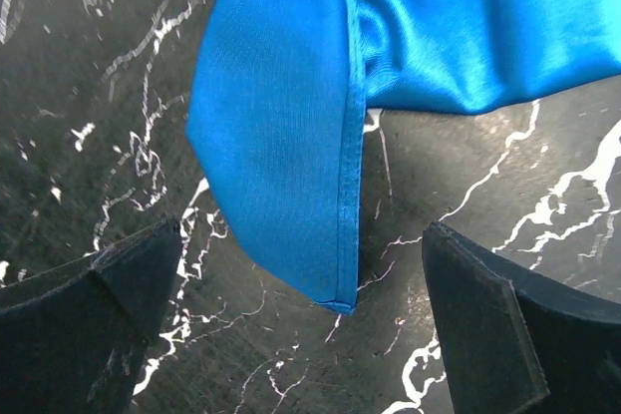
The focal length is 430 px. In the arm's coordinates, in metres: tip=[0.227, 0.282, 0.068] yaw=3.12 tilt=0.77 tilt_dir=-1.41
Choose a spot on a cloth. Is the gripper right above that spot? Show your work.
Cloth: at (451, 24)
Going straight down, the gripper lands at: (314, 212)
Gap right in the picture ≈ 0.053 m
Gap up in the picture ≈ 0.073 m
Picture right, in the arm's axes = (cos(yaw), sin(yaw)) = (cos(3.12), sin(3.12)) = (-1.000, 0.022)
Picture up, in the arm's axes = (-sin(yaw), cos(yaw)) = (-0.022, -1.000)
Move = gap right × picture right + gap up × picture up = 0.053 × (-1.000, 0.022) + 0.073 × (-0.022, -1.000) = (-0.055, -0.072) m
New position = tip + move = (0.227, 0.282) + (-0.055, -0.072) = (0.172, 0.210) m
Length of the move = √((-0.055)² + (-0.072)²) = 0.091 m
Lined up (within 0.02 m)? 0.091 ≥ 0.02, so no
